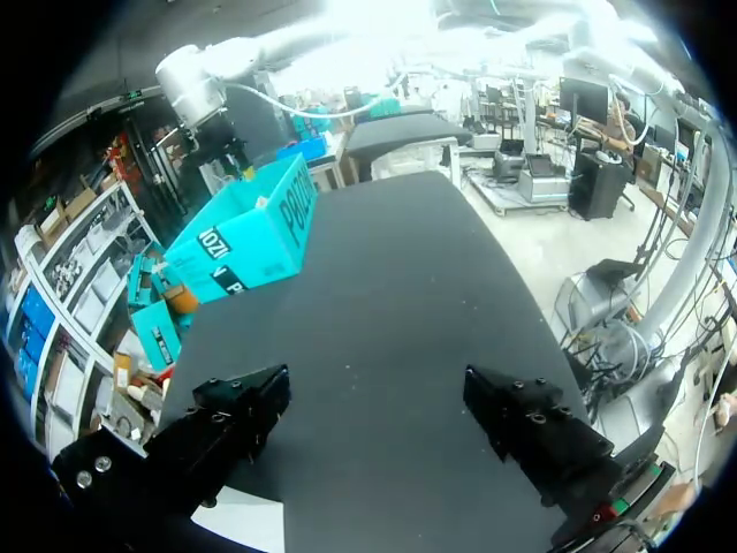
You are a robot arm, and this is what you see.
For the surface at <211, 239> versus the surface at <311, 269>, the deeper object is the surface at <311, 269>.
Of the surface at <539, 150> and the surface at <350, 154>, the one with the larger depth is the surface at <539, 150>.
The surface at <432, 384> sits 26.5 cm from the camera.
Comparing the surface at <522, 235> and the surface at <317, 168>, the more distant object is the surface at <522, 235>.
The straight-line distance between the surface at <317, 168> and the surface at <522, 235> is 142.5 cm.
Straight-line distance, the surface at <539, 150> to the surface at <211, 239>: 250.8 cm.
